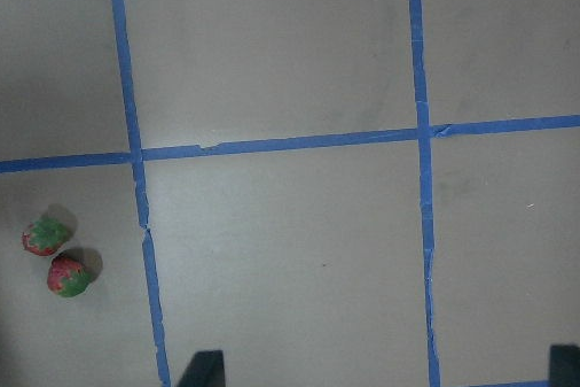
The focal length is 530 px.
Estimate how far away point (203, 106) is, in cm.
44.7
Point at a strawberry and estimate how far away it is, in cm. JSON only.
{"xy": [45, 234], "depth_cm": 43.6}
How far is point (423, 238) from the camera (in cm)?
46.5
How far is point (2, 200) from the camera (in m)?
0.46
